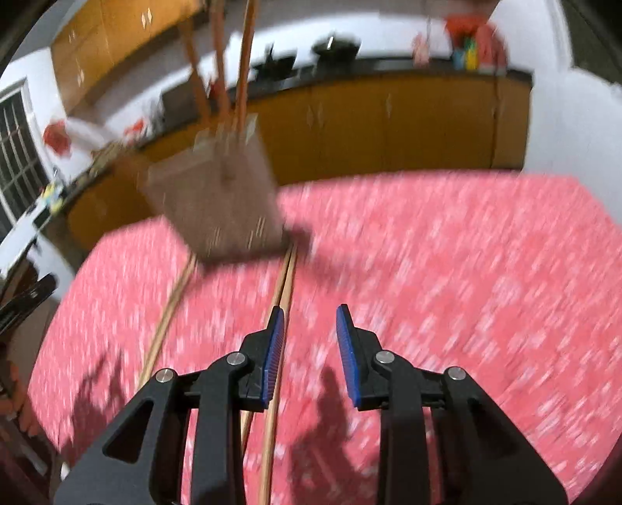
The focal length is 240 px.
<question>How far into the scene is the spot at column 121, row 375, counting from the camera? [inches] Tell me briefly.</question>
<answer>7.4 in.</answer>
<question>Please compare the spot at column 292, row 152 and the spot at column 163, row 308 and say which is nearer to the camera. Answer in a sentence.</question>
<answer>The spot at column 163, row 308 is closer to the camera.</answer>
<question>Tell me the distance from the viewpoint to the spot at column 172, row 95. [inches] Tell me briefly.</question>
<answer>53.5 in.</answer>
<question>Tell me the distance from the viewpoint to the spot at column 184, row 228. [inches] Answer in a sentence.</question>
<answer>The spot at column 184, row 228 sits about 9.5 in away.</answer>
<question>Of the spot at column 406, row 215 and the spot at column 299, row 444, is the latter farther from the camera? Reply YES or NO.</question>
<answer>NO.</answer>
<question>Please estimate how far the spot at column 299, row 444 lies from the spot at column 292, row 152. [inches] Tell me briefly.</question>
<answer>~53.4 in</answer>
